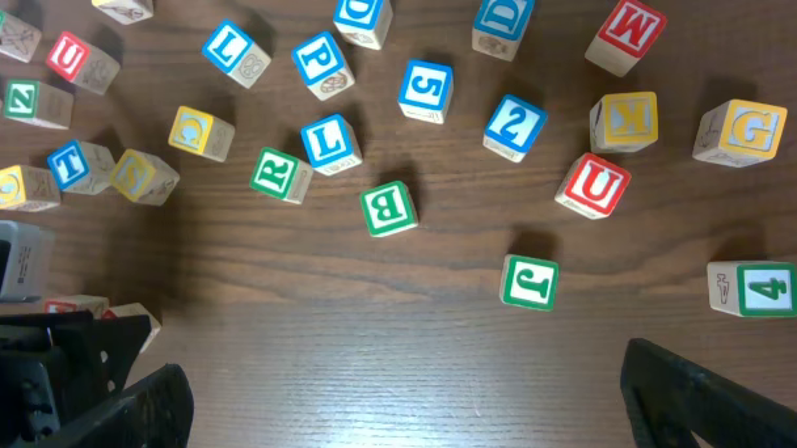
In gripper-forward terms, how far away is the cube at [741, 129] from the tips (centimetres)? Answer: about 17.7 centimetres
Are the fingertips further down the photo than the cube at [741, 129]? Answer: yes
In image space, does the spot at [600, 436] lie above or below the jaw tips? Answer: below
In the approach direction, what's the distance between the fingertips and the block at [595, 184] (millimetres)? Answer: about 175 millimetres
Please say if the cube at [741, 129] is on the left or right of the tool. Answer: right
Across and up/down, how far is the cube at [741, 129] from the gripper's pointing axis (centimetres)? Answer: right: 20.1 centimetres; up: 2.5 centimetres
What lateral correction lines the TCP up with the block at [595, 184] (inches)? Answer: right: 4.8 inches
